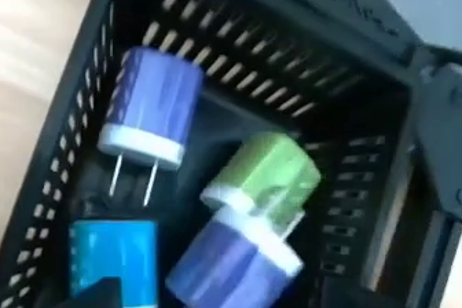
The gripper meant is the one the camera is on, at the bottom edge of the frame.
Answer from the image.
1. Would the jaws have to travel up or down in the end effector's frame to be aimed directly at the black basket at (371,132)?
Up
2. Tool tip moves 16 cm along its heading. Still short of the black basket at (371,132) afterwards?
No
